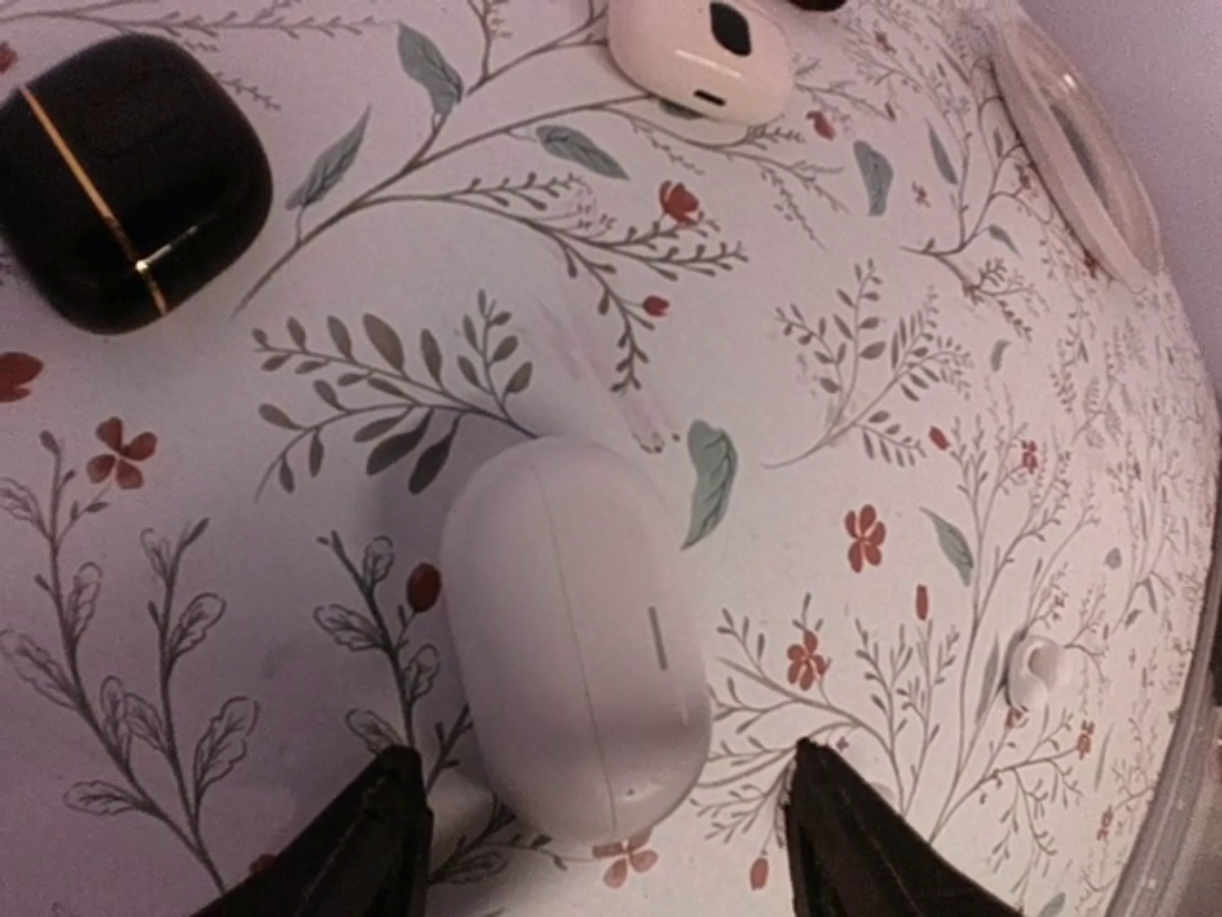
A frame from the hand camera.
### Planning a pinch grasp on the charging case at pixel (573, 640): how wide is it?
3.7 cm, roughly.

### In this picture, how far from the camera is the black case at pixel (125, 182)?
I'd say 7.1 cm.

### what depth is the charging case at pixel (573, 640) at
It's 8.9 cm away.

